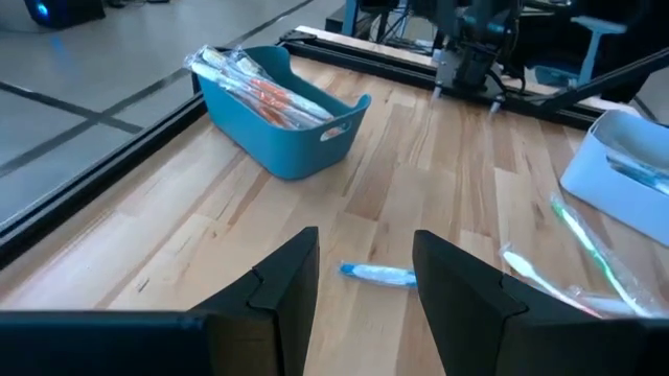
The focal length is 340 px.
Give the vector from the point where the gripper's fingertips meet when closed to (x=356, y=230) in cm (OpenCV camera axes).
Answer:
(1.1, 2.2, 24.3)

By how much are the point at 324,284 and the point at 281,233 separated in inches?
2.75

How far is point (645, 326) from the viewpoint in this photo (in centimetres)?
3.5

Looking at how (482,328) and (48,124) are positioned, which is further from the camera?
(48,124)

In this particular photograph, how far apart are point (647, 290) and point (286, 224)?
1.206ft

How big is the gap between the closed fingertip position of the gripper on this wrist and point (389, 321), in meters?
0.197

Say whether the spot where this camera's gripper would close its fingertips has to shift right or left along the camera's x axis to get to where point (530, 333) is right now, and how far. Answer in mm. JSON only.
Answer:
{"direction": "right", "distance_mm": 20}

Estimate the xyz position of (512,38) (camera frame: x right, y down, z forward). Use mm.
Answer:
(285, -247, 542)

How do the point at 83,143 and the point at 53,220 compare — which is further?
the point at 83,143

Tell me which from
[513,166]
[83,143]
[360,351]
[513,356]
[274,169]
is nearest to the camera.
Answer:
[513,356]

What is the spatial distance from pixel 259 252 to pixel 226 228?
45mm

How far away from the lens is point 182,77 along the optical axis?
2326 mm

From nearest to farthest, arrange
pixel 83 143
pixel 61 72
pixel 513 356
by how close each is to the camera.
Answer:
1. pixel 513 356
2. pixel 83 143
3. pixel 61 72

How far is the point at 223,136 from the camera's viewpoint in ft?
1.449

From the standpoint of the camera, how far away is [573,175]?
0.443m

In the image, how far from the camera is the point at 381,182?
416 mm

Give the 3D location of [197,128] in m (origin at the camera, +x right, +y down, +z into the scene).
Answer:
(-0.184, -0.081, 0.445)

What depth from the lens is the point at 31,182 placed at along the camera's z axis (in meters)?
1.444

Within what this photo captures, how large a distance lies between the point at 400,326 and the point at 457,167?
0.847 ft

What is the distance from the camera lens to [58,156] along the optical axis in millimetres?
1585

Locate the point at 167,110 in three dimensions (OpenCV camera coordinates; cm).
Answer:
(-100.0, -47.7, 199.4)

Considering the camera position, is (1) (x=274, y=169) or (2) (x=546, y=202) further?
(2) (x=546, y=202)

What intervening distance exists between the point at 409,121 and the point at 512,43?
218 millimetres

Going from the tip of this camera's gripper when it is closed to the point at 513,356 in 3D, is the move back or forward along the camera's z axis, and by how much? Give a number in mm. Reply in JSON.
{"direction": "back", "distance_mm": 54}

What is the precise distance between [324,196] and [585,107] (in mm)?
561

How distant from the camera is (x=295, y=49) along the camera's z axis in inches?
26.50

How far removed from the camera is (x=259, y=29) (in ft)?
10.602
